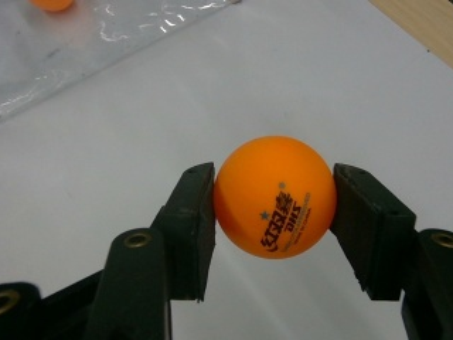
Input: How wide does the hand have to open to take the orange ball near 275,191? Round it. Answer in a sentence.
Output: The real width of the orange ball near 275,191 is roughly 3 cm.
